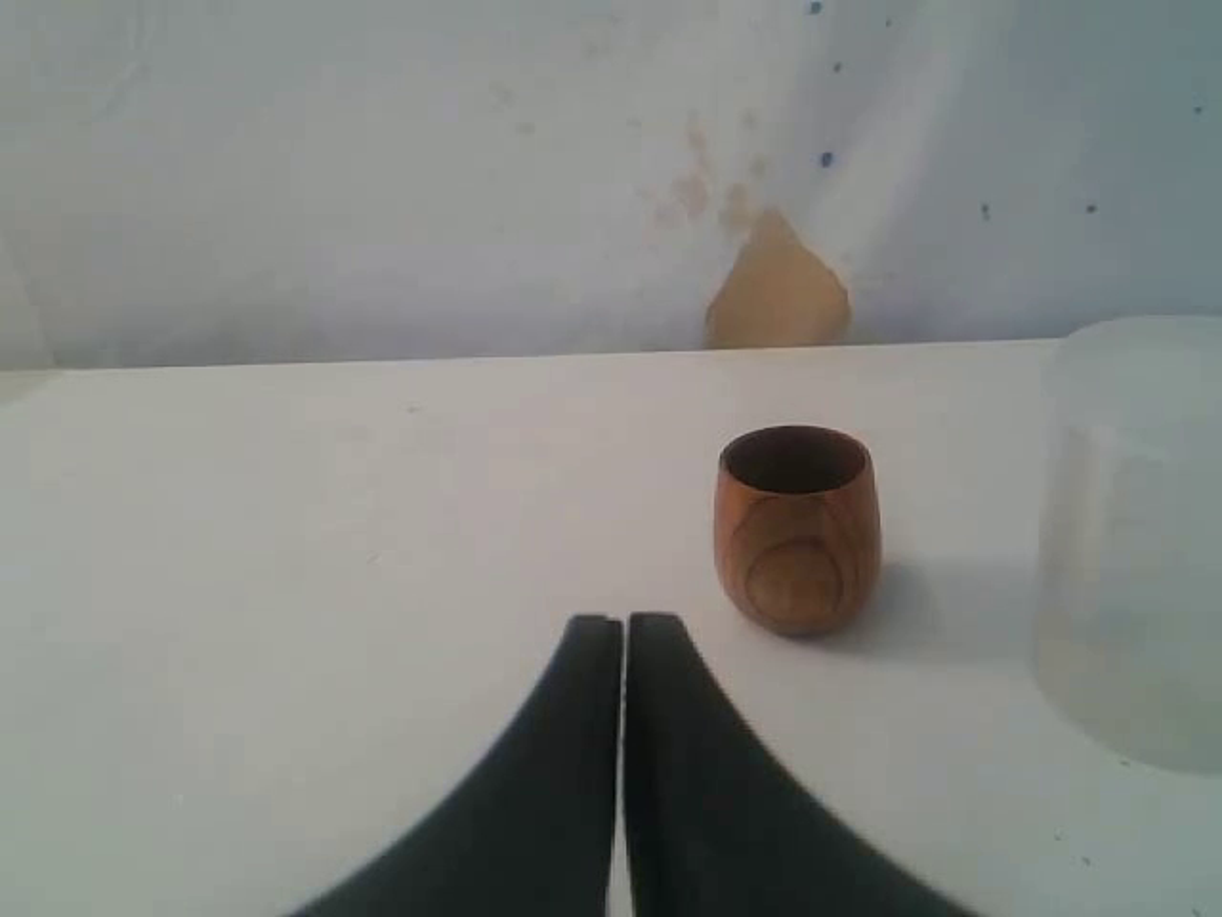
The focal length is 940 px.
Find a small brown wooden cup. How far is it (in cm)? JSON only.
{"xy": [795, 514], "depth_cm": 38.7}
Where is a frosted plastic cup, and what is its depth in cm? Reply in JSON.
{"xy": [1131, 533], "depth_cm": 46.9}
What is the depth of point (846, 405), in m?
0.641
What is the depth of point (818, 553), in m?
0.392
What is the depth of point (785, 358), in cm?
73.3
